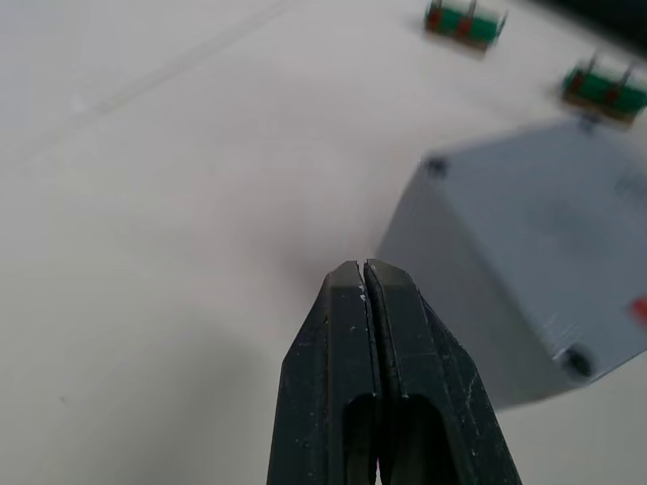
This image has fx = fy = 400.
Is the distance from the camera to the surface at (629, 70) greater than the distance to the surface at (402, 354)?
Yep

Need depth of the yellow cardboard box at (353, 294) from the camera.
Not visible

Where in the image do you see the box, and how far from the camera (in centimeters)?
(526, 254), 10.6 centimeters

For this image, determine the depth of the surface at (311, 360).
6.4 centimeters

